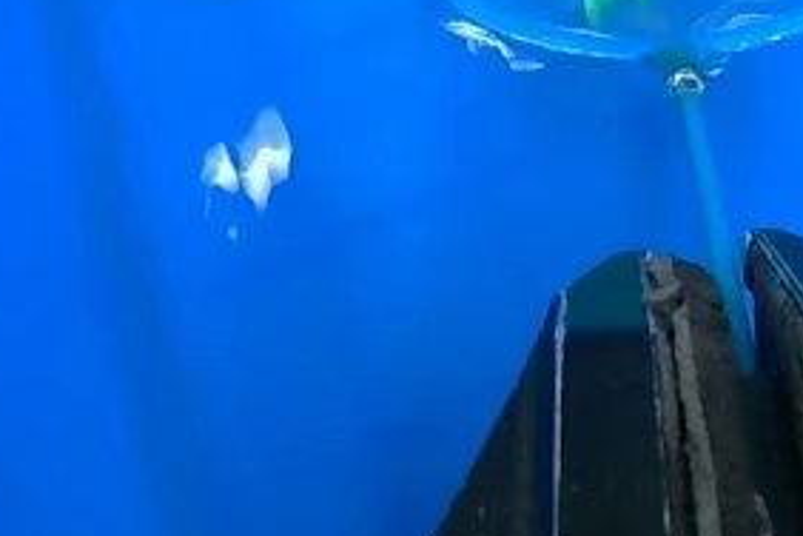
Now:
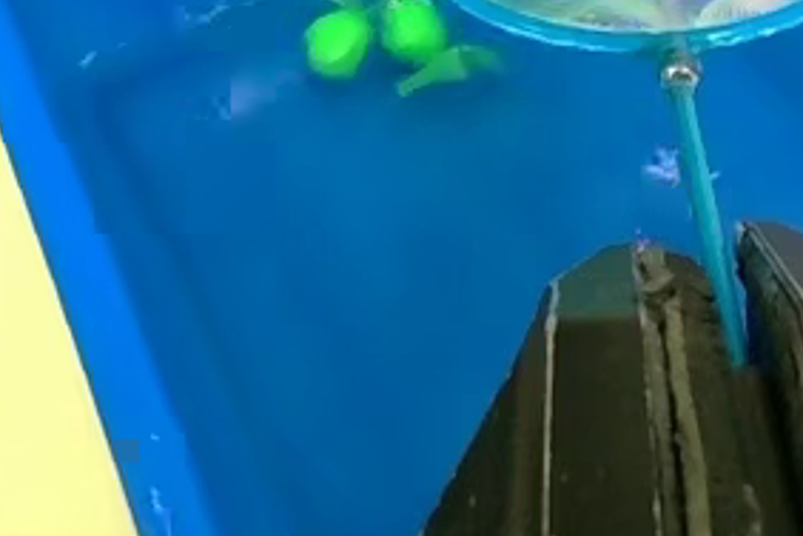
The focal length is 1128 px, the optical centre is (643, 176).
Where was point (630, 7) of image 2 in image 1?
moved
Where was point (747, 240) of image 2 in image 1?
on the gripper
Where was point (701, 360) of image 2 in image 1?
on the gripper
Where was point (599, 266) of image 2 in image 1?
on the gripper
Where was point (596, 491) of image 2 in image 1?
on the gripper
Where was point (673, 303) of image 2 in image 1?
on the gripper
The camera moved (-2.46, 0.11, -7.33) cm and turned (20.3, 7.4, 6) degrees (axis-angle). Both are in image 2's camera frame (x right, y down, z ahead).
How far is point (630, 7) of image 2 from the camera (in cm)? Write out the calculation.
Same point in image 1: it moved, so can't triangulate
Depth ≈ 17.6 cm
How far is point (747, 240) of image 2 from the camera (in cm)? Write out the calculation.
Same point in image 1: it moves with the camera, so can't triangulate
Depth ≈ 8.8 cm
